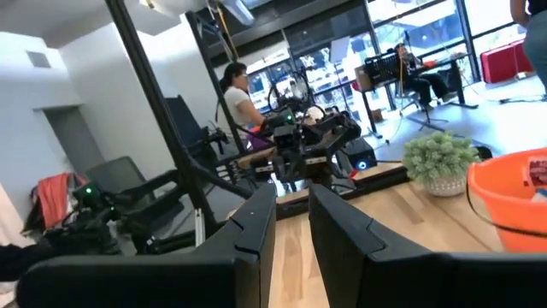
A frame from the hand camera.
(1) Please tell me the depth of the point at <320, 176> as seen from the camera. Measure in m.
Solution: About 0.751 m.
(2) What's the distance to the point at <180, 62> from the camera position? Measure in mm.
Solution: Approximately 4434 mm.
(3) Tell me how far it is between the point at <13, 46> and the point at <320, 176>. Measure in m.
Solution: roughly 4.969 m
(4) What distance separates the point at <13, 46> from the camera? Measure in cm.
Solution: The point at <13, 46> sits about 375.1 cm away.
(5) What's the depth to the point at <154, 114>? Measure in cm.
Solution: Around 76.3 cm.
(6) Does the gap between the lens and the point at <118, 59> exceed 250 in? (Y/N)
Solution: N
